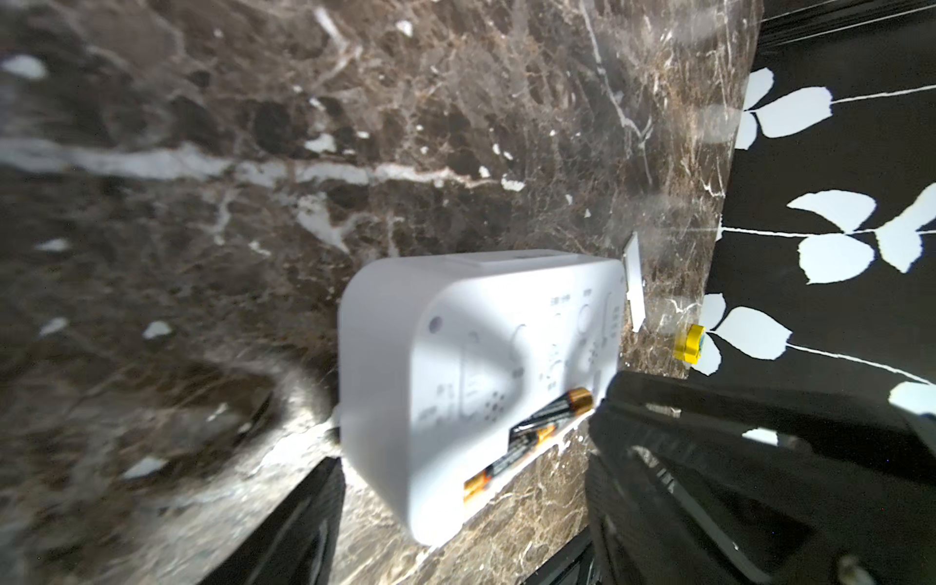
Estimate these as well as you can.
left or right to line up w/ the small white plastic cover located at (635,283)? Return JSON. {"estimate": "right"}
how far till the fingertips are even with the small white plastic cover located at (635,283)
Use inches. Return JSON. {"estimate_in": 8.4}
